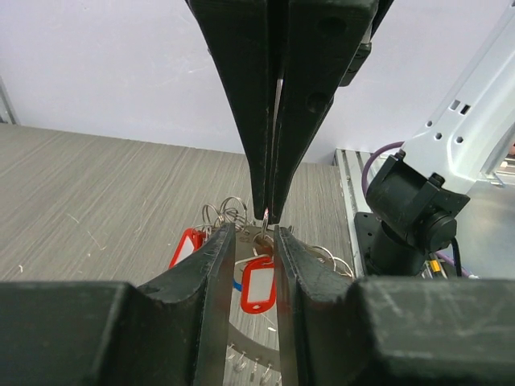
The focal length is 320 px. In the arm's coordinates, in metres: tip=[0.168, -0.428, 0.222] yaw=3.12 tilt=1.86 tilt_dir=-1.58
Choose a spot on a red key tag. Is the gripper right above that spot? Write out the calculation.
Red key tag: at (258, 283)
Where the gripper would land: (252, 230)
Error right in the image ≈ 0.006 m
Error up in the image ≈ 0.010 m (as if seen from straight overhead; perspective puts the point's pixel below the landing spot)
Image right, in the arm's axes = (cos(yaw), sin(yaw)) = (cos(3.12), sin(3.12)) = (-1.000, 0.022)
Image up, in the arm's axes = (-sin(yaw), cos(yaw)) = (-0.022, -1.000)
Move = error right × image right + error up × image up = 0.006 × (-1.000, 0.022) + 0.010 × (-0.022, -1.000) = (-0.006, -0.010) m
Target = tip + move = (0.168, -0.428) + (-0.006, -0.010) = (0.162, -0.438) m
Distance to move = √((-0.006)² + (-0.010)²) = 0.012 m
Lined up (within 0.02 m)? 0.012 < 0.02, so yes
